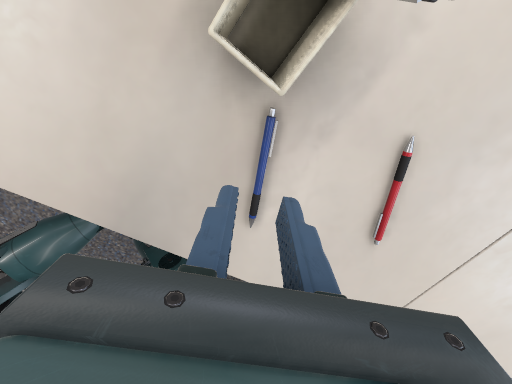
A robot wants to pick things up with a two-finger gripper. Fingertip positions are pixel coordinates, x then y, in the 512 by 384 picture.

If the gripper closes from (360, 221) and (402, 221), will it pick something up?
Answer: Yes

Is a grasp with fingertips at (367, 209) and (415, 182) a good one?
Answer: No

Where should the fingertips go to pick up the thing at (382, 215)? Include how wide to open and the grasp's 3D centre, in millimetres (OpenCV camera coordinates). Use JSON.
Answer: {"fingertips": [[377, 195], [403, 195]], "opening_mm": 31, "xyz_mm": [157, 4, 281]}

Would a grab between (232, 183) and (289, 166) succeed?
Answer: Yes

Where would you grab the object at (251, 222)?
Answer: [[245, 171], [274, 175]]

